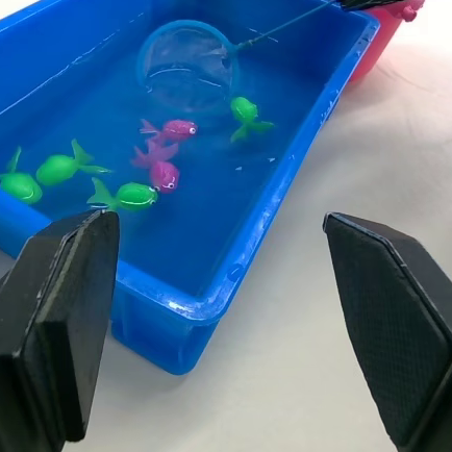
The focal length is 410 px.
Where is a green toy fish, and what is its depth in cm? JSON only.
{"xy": [245, 110], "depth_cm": 27.6}
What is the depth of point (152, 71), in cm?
29.4
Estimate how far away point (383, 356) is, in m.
0.071
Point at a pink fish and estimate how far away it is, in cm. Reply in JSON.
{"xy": [177, 131], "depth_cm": 26.0}
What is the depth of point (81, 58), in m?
0.264
